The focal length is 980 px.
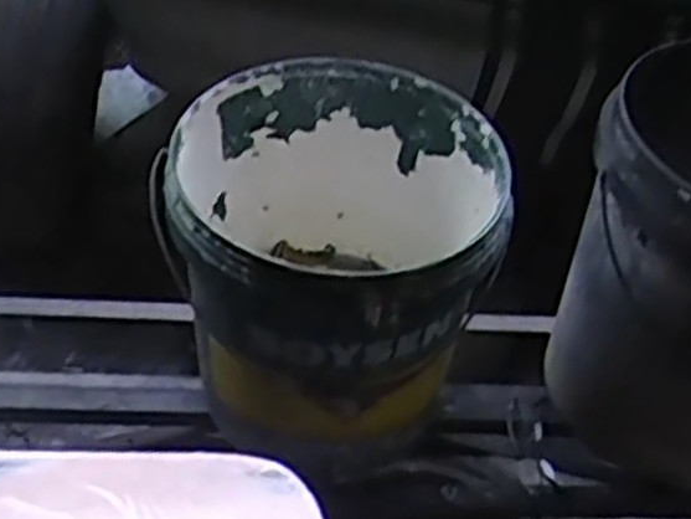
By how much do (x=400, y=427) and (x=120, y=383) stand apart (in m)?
0.306

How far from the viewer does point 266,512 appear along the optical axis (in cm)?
55.6

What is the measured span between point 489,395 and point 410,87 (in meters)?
0.346

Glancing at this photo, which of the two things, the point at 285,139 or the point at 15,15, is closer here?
the point at 285,139

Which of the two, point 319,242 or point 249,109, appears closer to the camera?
point 249,109

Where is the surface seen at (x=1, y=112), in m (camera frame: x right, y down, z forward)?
(-0.540, -0.231, 1.558)

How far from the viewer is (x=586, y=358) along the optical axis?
3.186 feet

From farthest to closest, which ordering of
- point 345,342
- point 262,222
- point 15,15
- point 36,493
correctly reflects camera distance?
point 15,15
point 262,222
point 345,342
point 36,493

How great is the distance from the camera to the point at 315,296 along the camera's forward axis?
779mm

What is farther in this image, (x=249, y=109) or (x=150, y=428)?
(x=150, y=428)

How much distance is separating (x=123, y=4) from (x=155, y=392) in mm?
817

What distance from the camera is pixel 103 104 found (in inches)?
84.49

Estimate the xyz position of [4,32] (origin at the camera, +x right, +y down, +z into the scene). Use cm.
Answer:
(-54.6, -36.2, 158.5)

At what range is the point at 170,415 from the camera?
1.050 meters

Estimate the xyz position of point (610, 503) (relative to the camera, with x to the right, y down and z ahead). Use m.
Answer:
(0.255, 0.234, 0.940)

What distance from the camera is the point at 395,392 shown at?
0.893m

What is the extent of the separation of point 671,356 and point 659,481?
173 mm

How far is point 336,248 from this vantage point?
1.091m

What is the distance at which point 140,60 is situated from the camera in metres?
1.669

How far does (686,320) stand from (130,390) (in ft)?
1.853

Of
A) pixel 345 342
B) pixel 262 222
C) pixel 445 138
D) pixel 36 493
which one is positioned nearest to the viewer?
pixel 36 493

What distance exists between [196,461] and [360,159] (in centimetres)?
48.2

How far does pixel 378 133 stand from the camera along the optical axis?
3.197 feet
